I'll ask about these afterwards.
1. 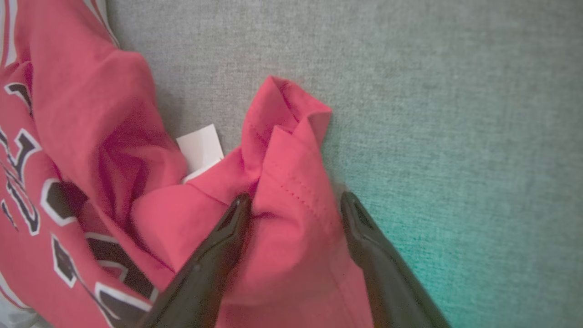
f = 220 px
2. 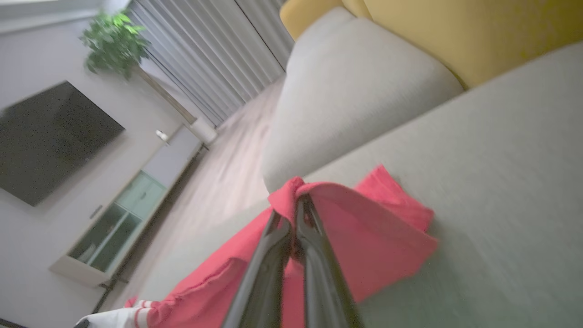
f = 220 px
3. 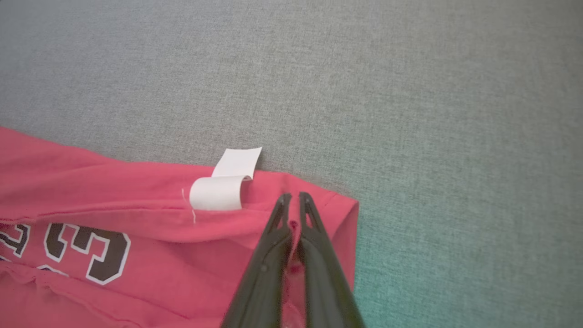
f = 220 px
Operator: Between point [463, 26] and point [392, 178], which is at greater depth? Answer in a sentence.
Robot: It's point [463, 26].
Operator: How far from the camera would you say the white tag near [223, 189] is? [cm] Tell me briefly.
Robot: 12.2 centimeters from the camera.
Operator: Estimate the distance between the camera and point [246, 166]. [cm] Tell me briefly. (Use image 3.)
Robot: About 14.4 centimeters.
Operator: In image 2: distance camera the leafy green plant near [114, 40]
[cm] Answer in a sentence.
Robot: It's about 256.7 centimeters away.
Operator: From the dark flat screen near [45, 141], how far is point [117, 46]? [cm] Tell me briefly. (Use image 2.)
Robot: Best guess: 147.8 centimeters.
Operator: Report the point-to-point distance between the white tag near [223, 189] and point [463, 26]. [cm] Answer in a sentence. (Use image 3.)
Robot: They're about 22.2 centimeters apart.
